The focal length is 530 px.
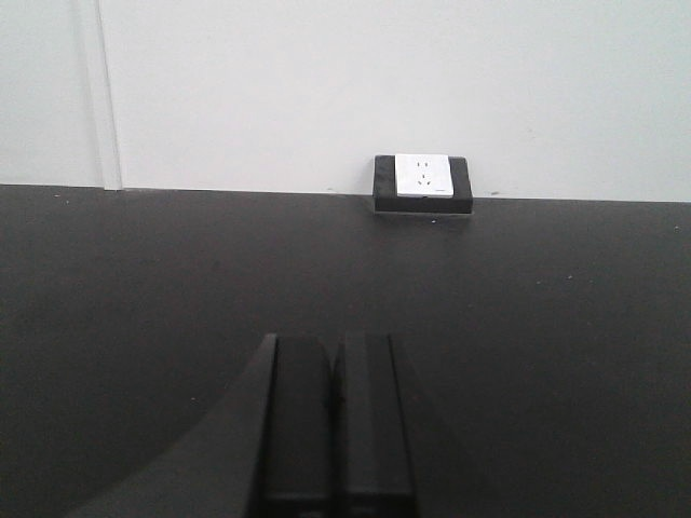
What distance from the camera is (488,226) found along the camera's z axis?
76.5 cm

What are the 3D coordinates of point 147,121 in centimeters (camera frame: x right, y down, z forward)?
(-30.1, -18.6, 86.2)

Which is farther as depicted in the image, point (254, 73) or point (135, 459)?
point (254, 73)

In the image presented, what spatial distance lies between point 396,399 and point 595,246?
691 mm

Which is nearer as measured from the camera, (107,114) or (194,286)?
(194,286)

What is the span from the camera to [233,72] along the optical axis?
2.721 ft

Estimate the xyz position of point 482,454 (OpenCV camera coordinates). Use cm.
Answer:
(9.7, 14.4, 35.5)

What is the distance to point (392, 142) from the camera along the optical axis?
2.835ft

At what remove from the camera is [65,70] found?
2.733ft

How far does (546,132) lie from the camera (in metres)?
0.85

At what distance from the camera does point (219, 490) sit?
2.68 inches

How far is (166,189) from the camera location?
0.90 m

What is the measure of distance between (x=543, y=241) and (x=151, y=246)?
0.51 metres

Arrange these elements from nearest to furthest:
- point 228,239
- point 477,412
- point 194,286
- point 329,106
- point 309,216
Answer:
1. point 477,412
2. point 194,286
3. point 228,239
4. point 309,216
5. point 329,106

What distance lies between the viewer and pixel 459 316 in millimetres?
523

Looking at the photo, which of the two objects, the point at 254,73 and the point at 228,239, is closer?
the point at 228,239

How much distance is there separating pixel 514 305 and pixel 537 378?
12.1 cm

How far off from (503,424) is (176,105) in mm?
690

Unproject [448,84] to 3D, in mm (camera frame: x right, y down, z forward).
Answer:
(176, -235, 827)

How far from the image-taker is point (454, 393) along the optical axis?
1.357ft

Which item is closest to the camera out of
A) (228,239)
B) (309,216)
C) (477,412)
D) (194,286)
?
(477,412)

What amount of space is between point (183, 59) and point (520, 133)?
0.54 meters

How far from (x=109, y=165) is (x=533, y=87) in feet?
2.26
